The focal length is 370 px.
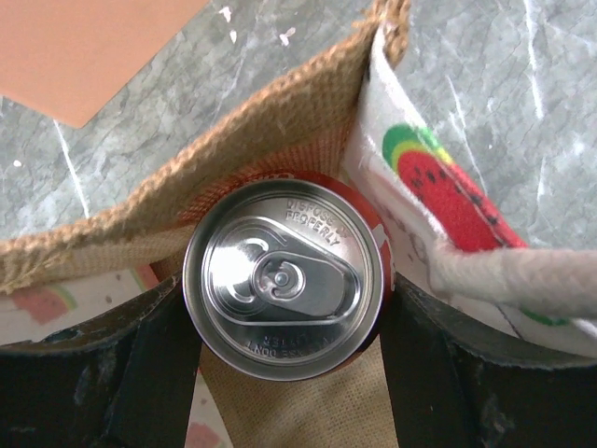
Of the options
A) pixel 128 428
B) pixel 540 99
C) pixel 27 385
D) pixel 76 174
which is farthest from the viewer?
pixel 76 174

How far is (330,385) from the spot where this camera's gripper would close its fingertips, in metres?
0.091

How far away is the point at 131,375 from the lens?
0.076 meters

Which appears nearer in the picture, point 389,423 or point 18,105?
point 389,423

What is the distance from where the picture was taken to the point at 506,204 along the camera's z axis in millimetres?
204

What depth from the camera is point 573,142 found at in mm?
202

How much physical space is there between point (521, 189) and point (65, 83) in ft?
0.851

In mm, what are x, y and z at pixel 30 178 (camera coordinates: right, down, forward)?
(-171, -31, 232)

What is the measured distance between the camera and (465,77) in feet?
0.688

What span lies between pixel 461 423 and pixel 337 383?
0.142m

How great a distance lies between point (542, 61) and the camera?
20.6 centimetres

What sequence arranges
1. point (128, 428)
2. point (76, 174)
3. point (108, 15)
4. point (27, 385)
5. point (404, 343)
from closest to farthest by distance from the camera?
point (27, 385), point (128, 428), point (404, 343), point (108, 15), point (76, 174)

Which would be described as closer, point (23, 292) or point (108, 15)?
point (23, 292)

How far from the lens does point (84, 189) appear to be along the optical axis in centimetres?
22.8

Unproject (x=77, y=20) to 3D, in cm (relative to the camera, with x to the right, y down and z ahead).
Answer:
(-10.6, -10.0, 17.5)

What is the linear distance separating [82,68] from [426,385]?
22.3cm

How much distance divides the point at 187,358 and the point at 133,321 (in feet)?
0.116

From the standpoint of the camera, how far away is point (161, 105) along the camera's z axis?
226 millimetres

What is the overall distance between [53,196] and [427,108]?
0.236 meters

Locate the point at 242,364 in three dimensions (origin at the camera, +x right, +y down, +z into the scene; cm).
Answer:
(-1.5, 3.9, 10.3)

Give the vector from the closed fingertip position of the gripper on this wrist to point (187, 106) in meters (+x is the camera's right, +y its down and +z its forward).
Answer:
(-0.069, -0.092, 0.075)

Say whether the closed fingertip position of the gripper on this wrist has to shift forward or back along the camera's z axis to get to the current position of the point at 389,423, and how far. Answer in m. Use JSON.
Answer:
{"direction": "forward", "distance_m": 0.051}

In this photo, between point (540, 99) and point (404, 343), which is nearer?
point (404, 343)

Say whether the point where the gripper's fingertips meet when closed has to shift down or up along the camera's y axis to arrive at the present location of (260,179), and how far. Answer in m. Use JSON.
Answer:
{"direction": "up", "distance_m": 0.033}

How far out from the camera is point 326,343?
10.3 centimetres

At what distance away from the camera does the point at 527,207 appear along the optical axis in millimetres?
203

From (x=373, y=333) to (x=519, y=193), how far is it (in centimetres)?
15.1
